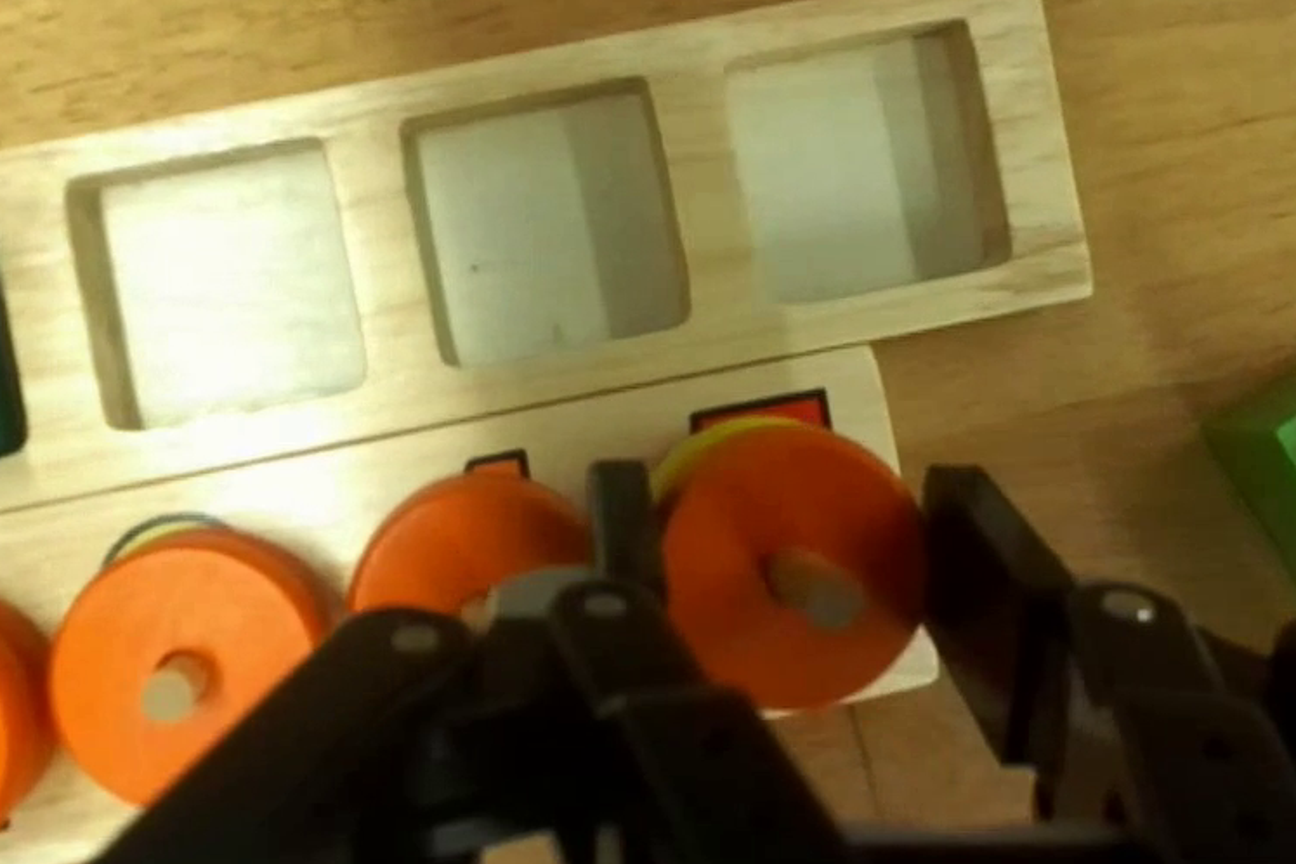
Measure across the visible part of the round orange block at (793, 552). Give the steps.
True span ~ 3.7 cm
Edges: (784, 421), (804, 708)
Span in pixels = sqrt((804 - 784)**2 + (708 - 421)**2) = 288 px
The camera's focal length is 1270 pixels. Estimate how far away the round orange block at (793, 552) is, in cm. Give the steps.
Distance = focal length * true span / span in pixels = 1270 * 3.7 / 288 = 16.3 cm
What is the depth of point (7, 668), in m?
0.174
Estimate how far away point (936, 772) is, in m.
0.204
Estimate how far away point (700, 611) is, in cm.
16.4
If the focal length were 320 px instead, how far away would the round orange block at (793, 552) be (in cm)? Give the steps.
Distance = focal length * true span / span in pixels = 320 * 3.7 / 288 = 4.1 cm
